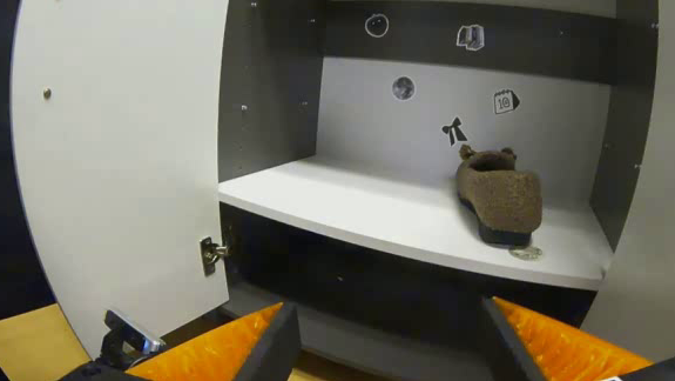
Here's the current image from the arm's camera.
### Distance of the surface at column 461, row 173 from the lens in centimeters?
46.2

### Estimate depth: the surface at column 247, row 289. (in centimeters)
58.4

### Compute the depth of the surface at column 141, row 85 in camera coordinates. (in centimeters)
34.7

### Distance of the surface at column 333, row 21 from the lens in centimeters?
62.6

